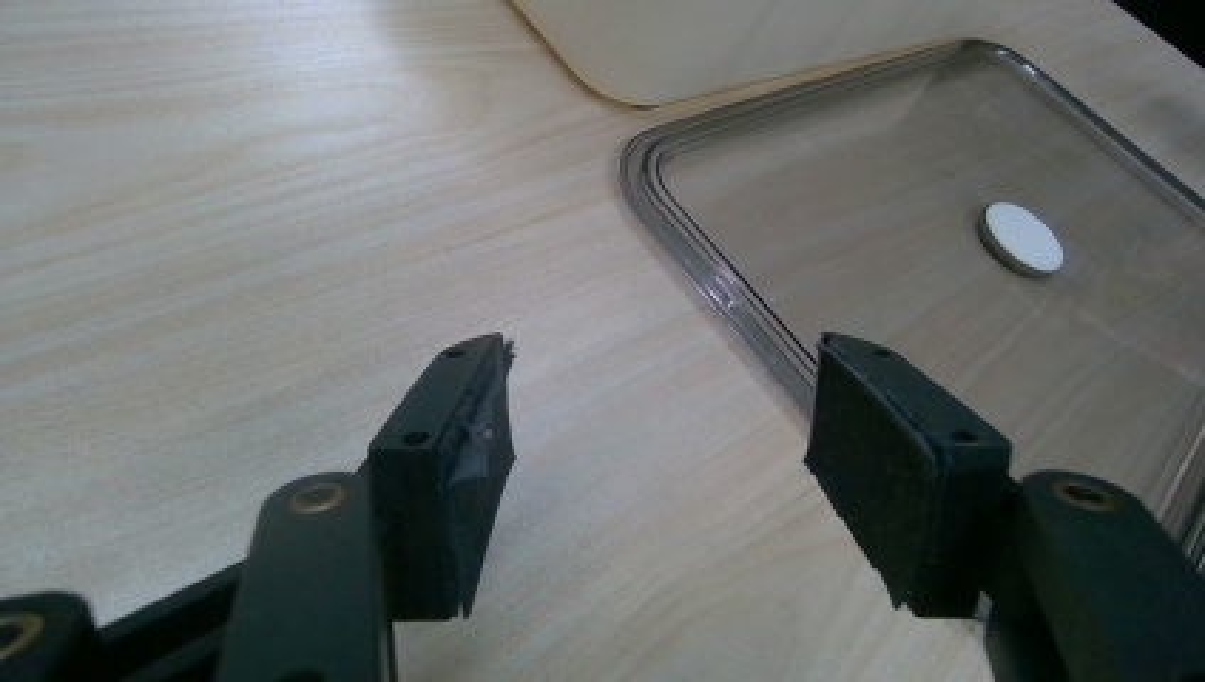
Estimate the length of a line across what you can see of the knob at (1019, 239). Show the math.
Real size: about 3.6 cm
Endpoints: (986, 206), (1053, 273)
Size in pixels = sqrt((1053 - 986)^2 + (273 - 206)^2) = 95 px
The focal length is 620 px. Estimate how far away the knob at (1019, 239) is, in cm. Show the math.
Distance = focal length * real size / size in pixels = 620 * 3.6 / 95 = 23.5 cm
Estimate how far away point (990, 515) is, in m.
0.069
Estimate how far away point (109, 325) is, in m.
0.132
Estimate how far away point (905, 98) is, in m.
0.293
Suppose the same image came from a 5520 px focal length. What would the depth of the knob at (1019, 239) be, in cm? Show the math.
Distance = focal length * real size / size in pixels = 5520 * 3.6 / 95 = 209.2 cm
